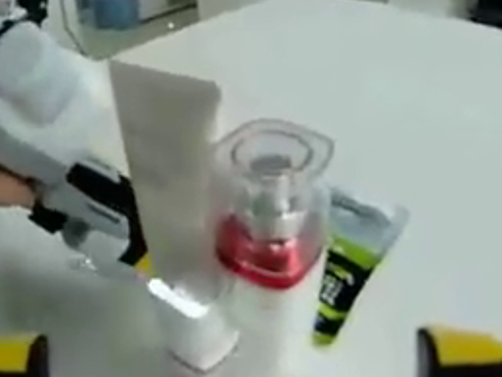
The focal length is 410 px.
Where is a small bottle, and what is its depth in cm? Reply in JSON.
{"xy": [269, 166], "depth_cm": 13.6}
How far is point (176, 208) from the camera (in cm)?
16.7
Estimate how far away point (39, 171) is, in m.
0.20
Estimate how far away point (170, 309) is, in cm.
14.3
